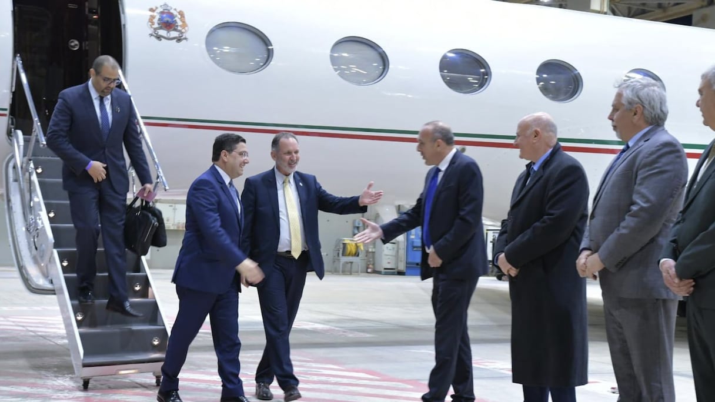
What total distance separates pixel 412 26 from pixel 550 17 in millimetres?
1948

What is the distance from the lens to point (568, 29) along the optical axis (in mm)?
9406

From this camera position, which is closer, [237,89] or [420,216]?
[420,216]

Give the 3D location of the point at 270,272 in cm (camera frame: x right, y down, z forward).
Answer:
(-60, 49, 542)

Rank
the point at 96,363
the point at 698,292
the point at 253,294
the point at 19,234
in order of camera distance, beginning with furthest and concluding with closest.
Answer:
the point at 253,294 → the point at 19,234 → the point at 96,363 → the point at 698,292

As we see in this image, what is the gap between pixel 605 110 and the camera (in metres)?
9.32

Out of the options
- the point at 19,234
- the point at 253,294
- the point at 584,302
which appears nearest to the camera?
the point at 584,302

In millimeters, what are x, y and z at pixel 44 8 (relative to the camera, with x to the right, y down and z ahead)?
(-3445, -2123, 8672)

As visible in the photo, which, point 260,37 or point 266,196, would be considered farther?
point 260,37

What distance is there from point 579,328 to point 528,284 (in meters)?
0.36

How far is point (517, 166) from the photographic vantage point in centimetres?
912

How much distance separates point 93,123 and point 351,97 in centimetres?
305

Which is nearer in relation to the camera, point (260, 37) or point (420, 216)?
point (420, 216)

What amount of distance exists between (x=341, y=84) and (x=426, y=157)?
3126mm

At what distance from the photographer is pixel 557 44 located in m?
9.23

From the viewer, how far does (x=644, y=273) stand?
3.95 m

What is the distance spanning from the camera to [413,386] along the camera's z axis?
606cm

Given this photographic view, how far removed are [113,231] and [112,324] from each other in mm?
740

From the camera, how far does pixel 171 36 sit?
7500 mm

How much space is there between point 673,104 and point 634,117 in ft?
20.5

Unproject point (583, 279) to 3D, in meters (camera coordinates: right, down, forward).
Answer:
(1.30, 0.45, 4.51)

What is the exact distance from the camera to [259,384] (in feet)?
18.2

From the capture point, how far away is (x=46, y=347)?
765cm
